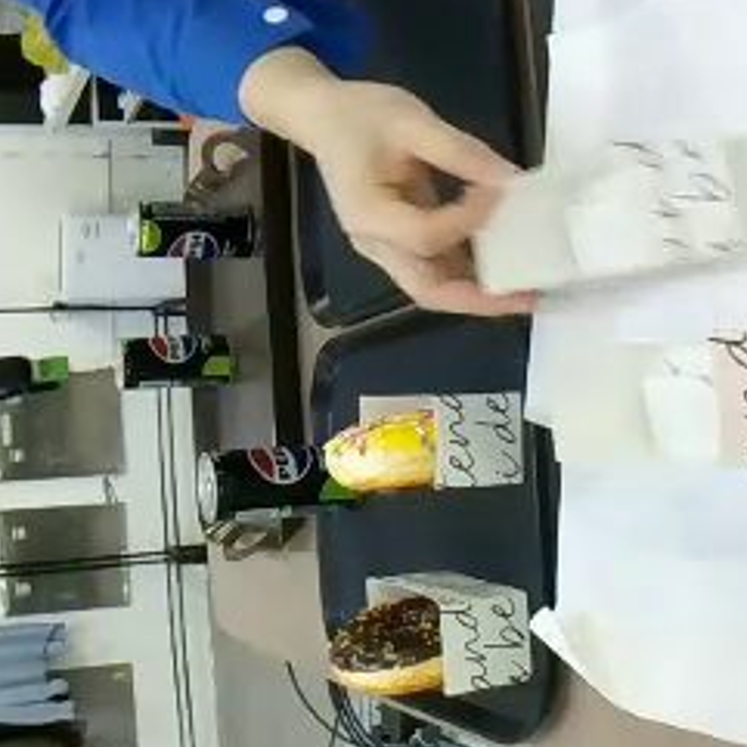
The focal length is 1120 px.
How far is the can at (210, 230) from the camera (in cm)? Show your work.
Physical size ~ 11.6 cm
Edge pixels: (131, 230), (255, 230)
Size in pixels = 255 - 131 = 124 px
Distance from the camera = focal length * physical size / size in pixels = 1120 * 11.6 / 124 = 104.8 cm
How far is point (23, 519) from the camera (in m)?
4.570
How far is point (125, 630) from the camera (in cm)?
471.8
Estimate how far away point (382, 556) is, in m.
0.822
